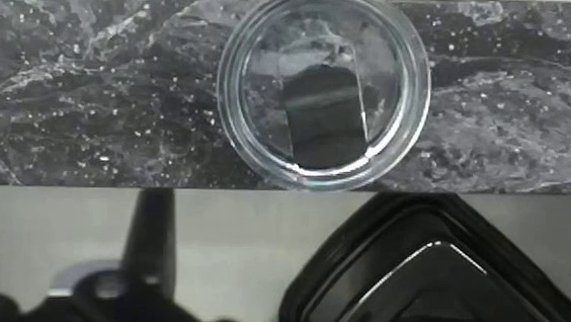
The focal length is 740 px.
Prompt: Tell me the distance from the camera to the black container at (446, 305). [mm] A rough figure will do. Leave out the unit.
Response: 462

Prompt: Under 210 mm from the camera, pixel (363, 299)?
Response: No

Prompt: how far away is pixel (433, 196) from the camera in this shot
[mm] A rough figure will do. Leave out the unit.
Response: 472

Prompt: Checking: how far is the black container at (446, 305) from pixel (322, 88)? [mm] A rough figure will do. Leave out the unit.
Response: 209

